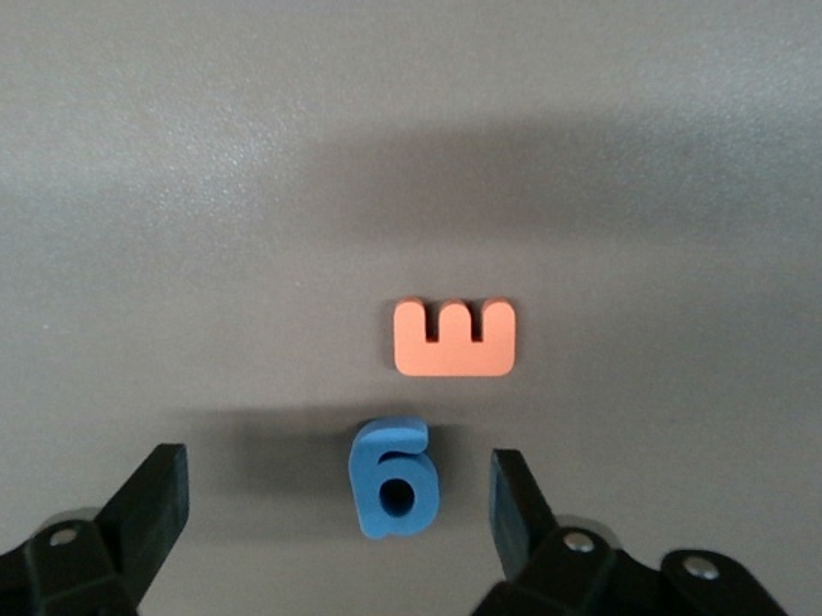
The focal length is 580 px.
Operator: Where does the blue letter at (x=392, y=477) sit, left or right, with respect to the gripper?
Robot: right
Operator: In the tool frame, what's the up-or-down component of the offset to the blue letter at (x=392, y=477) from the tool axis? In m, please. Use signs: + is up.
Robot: 0.003
